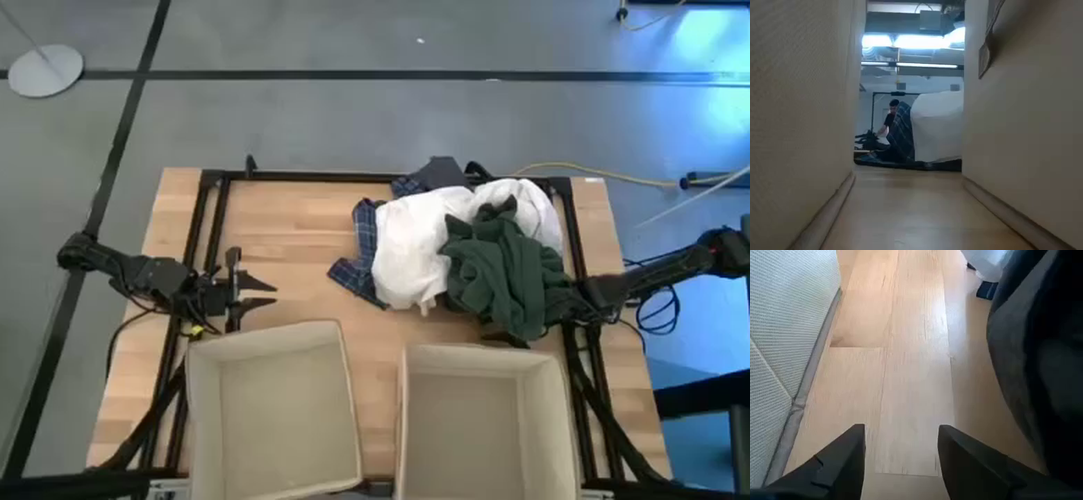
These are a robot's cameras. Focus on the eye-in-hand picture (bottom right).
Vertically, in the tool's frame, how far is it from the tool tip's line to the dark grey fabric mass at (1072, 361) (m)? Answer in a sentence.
In the tool frame, the up-or-down offset from the tool line to the dark grey fabric mass at (1072, 361) is 0.038 m up.
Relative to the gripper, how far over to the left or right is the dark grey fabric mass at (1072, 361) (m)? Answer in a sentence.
Lining my fingers up with the dark grey fabric mass at (1072, 361) takes a sideways move of 0.048 m to the right.
